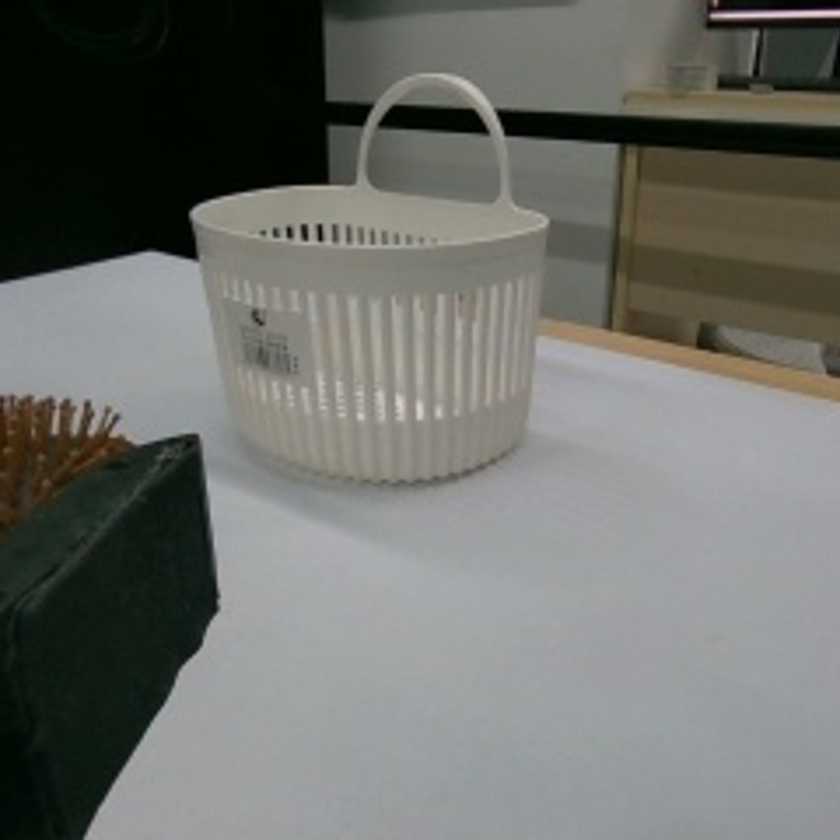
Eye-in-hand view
What would you say the width of the basket is? Reply in plain English.

The basket has a width of 0.140 meters.

What is the distance between the camera and the basket? Reply in plain English.

Seen from the camera, the basket lies at a depth of 0.273 meters.

